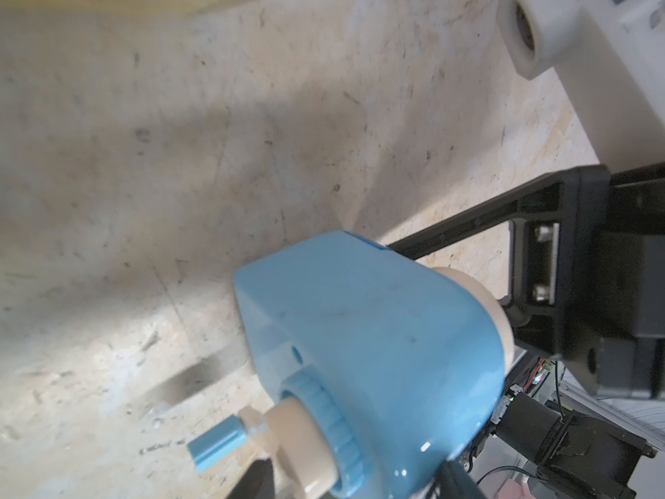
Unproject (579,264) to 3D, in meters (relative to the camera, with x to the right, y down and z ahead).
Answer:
(0.084, 0.005, 0.111)

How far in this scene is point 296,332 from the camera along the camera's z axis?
91 mm

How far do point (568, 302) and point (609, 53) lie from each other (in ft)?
0.250

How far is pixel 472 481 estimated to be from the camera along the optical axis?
76 millimetres

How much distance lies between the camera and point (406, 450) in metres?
0.078

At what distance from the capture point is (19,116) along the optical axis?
0.246ft

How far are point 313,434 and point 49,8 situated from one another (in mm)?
106

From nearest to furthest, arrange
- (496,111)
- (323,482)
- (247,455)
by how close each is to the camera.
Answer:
(323,482)
(247,455)
(496,111)

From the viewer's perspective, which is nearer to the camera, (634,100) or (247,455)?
(634,100)

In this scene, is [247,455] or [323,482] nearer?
[323,482]

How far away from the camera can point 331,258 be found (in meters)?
0.115

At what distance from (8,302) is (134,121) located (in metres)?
0.052

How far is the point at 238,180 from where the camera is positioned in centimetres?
11.0

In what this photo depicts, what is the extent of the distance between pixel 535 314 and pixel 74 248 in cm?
14.8

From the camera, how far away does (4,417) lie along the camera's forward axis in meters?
0.089

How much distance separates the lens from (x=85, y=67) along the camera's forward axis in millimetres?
80

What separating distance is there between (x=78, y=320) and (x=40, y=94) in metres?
0.054

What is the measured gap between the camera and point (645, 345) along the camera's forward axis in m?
0.092

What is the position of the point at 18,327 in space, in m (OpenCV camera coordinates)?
(-0.081, 0.019, 0.085)

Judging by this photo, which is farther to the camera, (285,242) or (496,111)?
(496,111)

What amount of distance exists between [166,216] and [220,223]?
0.017m

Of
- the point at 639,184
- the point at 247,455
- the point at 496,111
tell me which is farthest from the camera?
the point at 496,111

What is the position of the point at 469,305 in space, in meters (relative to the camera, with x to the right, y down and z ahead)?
(0.043, 0.017, 0.102)
